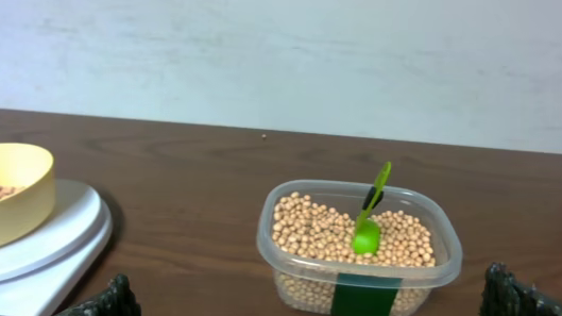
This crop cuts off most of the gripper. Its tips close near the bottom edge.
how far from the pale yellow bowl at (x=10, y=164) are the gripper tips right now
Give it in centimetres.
36.9
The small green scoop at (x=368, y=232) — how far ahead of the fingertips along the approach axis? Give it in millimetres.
183
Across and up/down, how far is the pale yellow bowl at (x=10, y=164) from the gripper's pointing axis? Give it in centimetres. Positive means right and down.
[-28.3, 4.5]
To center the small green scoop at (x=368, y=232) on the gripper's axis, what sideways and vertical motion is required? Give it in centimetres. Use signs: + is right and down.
[5.5, 8.7]
